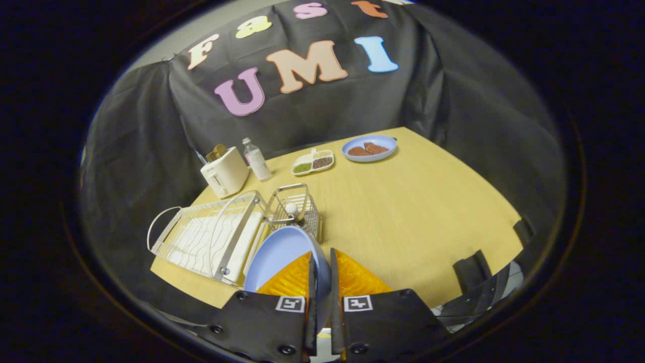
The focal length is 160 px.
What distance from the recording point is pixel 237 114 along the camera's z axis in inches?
29.64

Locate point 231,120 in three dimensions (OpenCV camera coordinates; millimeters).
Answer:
(-549, -453, 772)

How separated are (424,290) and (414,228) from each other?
0.475 ft

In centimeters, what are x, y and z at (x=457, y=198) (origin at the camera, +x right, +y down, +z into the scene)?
(31.0, 2.8, 29.5)

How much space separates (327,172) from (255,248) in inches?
13.45

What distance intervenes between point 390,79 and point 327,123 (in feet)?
1.448

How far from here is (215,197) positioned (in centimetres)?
63.3

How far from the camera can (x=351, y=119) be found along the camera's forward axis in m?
0.768

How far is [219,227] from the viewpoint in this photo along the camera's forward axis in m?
0.426

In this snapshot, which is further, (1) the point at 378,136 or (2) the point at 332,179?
(1) the point at 378,136

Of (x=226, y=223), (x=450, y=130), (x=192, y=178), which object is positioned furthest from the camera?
(x=192, y=178)

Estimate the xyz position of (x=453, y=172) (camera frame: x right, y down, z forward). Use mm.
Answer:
(365, -50, 366)

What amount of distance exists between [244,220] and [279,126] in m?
0.676

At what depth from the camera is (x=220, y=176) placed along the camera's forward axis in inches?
20.95

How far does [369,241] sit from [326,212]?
0.138 meters

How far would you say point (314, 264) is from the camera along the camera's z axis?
0.117m

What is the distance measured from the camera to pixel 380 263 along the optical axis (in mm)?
248

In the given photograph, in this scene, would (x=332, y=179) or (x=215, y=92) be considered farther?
(x=215, y=92)

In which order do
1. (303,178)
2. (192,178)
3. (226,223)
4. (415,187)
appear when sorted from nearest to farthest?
(415,187), (226,223), (303,178), (192,178)

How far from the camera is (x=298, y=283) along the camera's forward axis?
0.091 m

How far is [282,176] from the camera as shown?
1.961ft

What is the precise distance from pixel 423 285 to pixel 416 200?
0.218m

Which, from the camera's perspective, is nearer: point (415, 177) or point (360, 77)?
point (415, 177)
